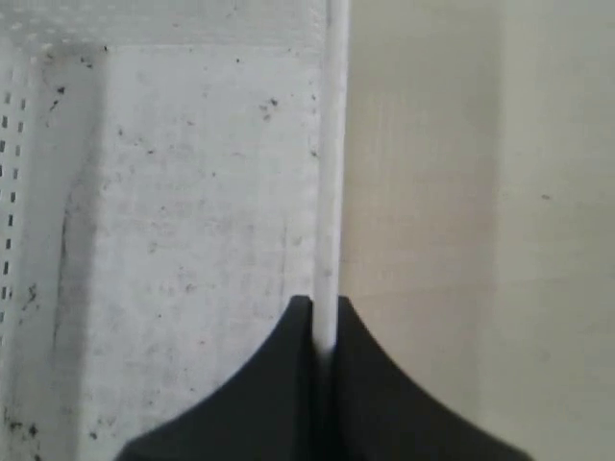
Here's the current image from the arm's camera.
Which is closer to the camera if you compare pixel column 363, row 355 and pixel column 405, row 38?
Pixel column 363, row 355
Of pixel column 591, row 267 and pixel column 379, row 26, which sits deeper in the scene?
Pixel column 379, row 26
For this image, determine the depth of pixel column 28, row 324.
Approximately 19.6cm
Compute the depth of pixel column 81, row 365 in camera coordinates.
Approximately 19.2cm
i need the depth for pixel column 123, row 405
Approximately 18.9cm
